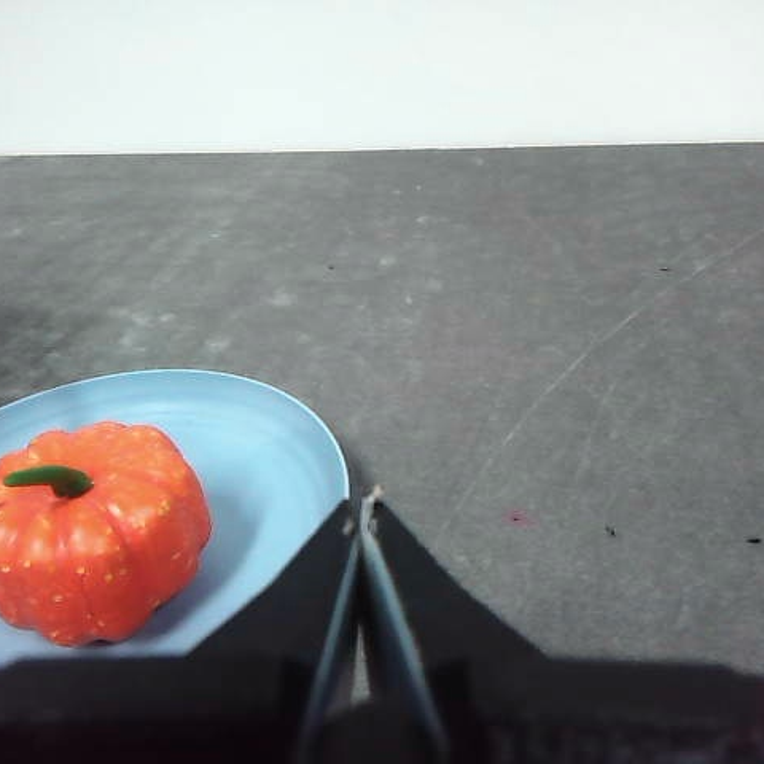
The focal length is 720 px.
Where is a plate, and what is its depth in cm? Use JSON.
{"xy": [268, 448], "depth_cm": 33.5}
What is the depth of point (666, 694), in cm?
5.4
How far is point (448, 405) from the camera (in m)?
0.365
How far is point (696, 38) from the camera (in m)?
0.650
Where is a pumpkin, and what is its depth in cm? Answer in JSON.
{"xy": [88, 532], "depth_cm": 23.1}
